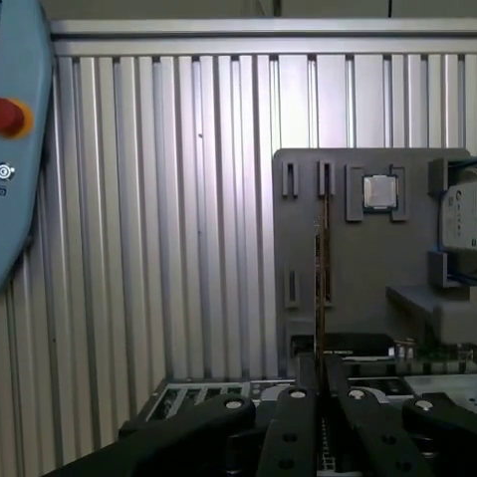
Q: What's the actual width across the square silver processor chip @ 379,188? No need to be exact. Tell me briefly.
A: Something like 0.03 metres.
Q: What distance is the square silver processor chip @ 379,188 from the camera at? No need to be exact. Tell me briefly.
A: Maybe 0.39 metres.
